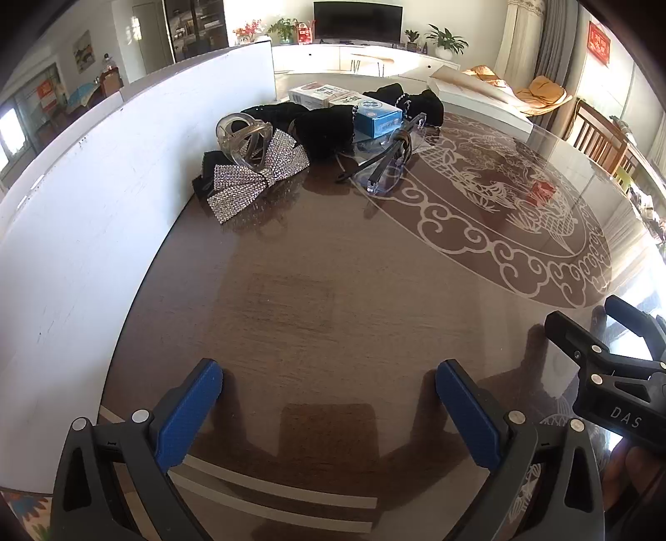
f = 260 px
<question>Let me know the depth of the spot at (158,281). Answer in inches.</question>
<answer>5.6</answer>
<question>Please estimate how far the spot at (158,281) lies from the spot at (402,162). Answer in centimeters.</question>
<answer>21.6</answer>
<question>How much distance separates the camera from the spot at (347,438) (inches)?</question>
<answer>3.9</answer>
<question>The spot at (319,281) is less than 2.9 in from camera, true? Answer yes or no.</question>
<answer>no</answer>
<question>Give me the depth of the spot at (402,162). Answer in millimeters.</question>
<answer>201</answer>
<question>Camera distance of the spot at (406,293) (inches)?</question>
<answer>5.4</answer>
